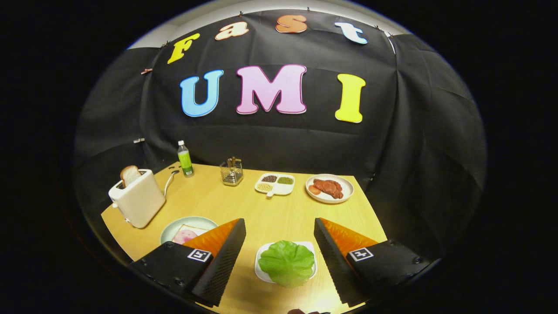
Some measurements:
Distance from point (340, 167) to the green bottle at (185, 159), in cm? Roughly is fine. Leave out the unit.
Answer: 86
What's the z-distance of the pale plate at (174, 229) from the camera, in cm? Roughly is fine. Leave out the unit.
Answer: 29
Can you tell how far the green bottle at (185, 159) is from the camera, in cm? Roughly is fine. Leave out the unit.
Answer: 62
whether point (178, 191) is farther from the viewer than point (237, 108)
Answer: nope
Order point (340, 167) and point (224, 194) by distance to the camera: which is closest?
Answer: point (224, 194)
